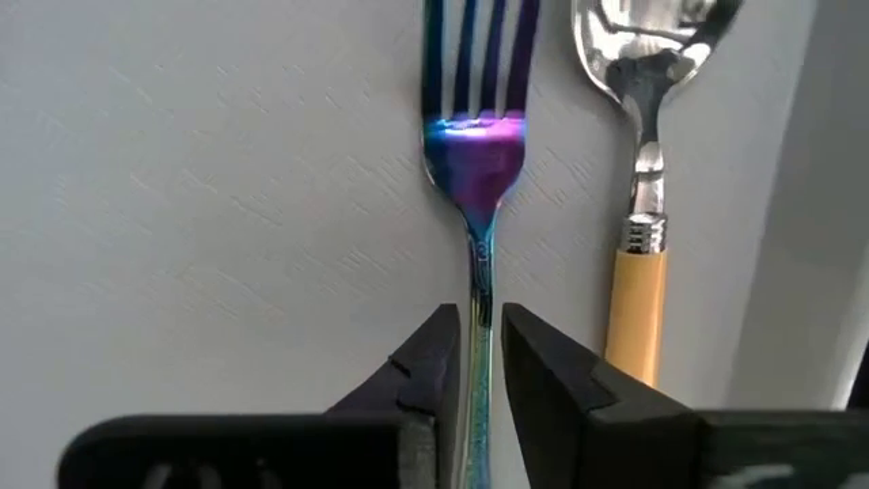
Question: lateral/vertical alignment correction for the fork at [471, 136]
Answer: Go 4 mm left and 44 mm up.

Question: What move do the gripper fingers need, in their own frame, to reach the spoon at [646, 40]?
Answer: That's 33 mm right, 64 mm up and 8 mm forward.

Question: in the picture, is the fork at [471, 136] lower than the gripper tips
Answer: No.

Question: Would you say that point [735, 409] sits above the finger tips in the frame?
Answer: No.

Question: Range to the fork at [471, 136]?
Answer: Around 96 mm.

